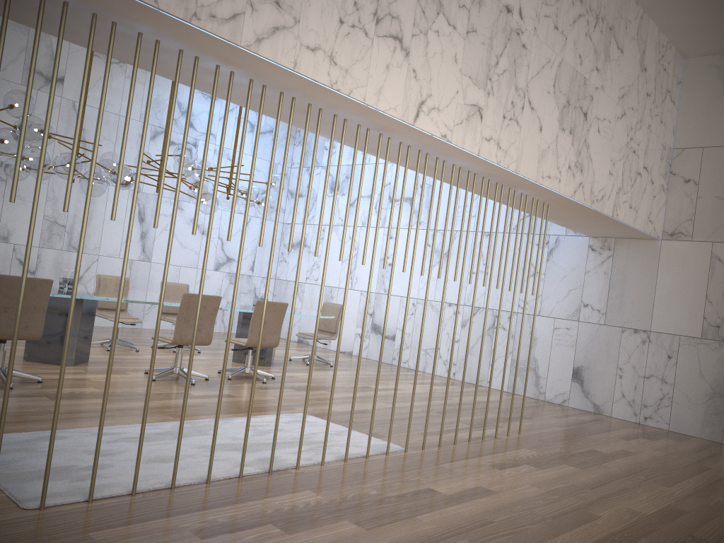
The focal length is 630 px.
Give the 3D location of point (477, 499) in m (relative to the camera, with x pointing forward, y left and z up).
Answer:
(4.19, -0.77, -1.52)

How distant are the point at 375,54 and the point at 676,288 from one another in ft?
19.9

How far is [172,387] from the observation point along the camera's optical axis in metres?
6.55

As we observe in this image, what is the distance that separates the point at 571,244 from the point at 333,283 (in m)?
5.02

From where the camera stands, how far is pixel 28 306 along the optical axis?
5.65 m

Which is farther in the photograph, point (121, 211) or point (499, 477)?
point (121, 211)

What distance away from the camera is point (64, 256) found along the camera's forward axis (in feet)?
34.7

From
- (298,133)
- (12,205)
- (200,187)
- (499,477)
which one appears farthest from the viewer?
(298,133)

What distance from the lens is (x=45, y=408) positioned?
198 inches

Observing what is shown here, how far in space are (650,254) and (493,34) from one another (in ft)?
15.7

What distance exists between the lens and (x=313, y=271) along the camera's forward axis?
43.0 ft

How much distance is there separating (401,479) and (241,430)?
1.45 m

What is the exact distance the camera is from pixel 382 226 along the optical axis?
11947mm

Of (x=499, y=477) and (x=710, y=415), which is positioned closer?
(x=499, y=477)

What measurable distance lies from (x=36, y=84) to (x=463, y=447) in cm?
882

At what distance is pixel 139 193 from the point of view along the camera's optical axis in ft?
37.6

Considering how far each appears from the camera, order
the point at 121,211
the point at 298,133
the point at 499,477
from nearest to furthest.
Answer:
the point at 499,477
the point at 121,211
the point at 298,133

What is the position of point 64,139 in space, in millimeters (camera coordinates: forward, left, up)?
(10423, 4942, 2192)

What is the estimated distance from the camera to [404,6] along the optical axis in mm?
4315

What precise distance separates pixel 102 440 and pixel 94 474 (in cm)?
112

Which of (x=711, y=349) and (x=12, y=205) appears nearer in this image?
(x=711, y=349)

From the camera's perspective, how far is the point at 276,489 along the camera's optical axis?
3845mm

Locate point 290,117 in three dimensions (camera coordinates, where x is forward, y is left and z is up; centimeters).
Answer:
(402, 46, 99)
